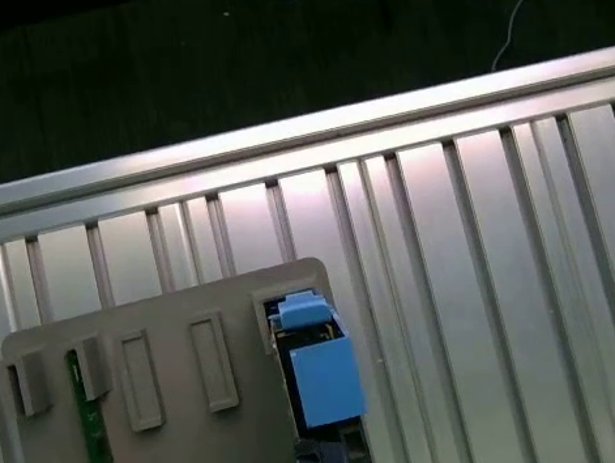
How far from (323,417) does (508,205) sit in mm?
230

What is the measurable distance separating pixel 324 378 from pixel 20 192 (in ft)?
0.839

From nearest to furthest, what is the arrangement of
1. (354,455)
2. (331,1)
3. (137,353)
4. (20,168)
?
(354,455) → (137,353) → (20,168) → (331,1)

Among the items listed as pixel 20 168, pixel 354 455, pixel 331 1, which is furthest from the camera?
pixel 331 1

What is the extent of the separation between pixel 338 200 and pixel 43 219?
0.191 meters

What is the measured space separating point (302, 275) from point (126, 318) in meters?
0.112

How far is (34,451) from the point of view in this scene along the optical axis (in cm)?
30.2

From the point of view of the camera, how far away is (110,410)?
0.306 metres

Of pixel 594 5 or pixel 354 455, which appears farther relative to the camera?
pixel 594 5

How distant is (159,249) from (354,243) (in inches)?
4.96

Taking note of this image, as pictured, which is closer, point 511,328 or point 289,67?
point 511,328

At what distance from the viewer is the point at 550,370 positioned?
1.095ft

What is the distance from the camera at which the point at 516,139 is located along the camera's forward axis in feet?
1.142

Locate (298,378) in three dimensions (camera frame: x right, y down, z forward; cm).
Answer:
(-0.3, 4.8, 16.8)

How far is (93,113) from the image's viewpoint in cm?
112.3

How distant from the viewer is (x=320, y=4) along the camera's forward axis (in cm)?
119.3

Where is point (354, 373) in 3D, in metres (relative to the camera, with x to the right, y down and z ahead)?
(0.015, 0.047, 0.171)

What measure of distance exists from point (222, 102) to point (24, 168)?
0.458m

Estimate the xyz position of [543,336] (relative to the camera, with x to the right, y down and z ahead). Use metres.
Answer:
(0.152, 0.068, 0.336)

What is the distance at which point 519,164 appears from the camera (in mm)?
351

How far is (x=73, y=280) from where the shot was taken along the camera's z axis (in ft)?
1.052

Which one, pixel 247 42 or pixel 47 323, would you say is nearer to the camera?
pixel 47 323

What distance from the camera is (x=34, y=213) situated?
32.4 centimetres
